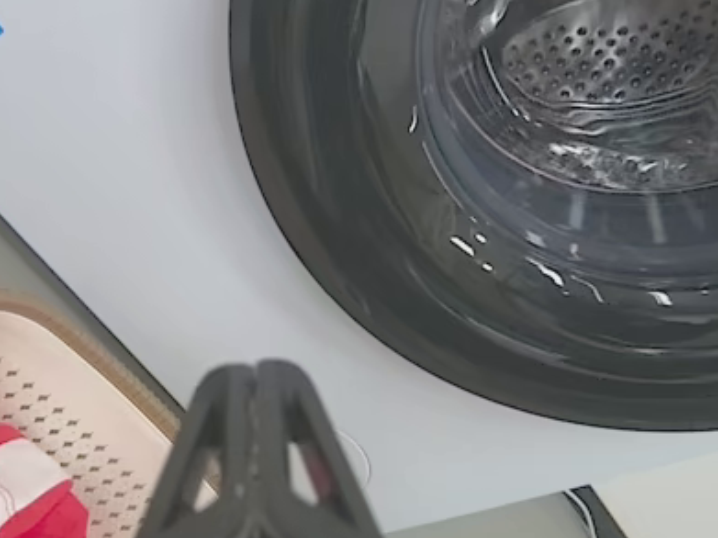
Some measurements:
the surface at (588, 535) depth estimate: 1.72 m.
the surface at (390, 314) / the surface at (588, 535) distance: 1.26 m.
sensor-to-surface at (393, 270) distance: 0.61 m.
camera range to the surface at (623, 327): 0.62 m.
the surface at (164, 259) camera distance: 0.68 m.
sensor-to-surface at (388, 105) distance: 0.56 m.
